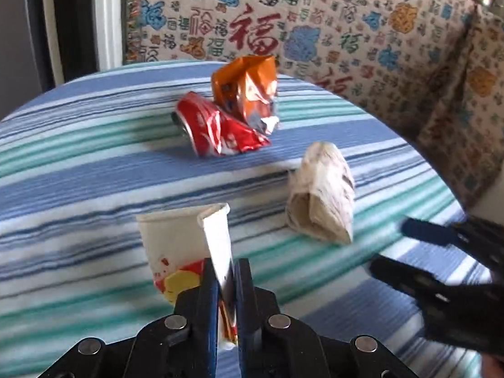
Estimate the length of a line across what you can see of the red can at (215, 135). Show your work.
Physical size ≈ 4.3 cm
Opposite edges: (202, 156), (229, 115)
Size in pixels = √((229 - 202)² + (156 - 115)²) = 49 px
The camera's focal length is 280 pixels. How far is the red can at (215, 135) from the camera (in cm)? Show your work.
Depth = focal length · physical size / size in pixels = 280 · 4.3 / 49 = 24.6 cm
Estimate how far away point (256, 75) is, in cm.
24.9
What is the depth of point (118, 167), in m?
0.235
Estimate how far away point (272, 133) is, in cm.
30.1
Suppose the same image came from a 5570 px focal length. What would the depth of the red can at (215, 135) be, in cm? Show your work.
Depth = focal length · physical size / size in pixels = 5570 · 4.3 / 49 = 488.8 cm
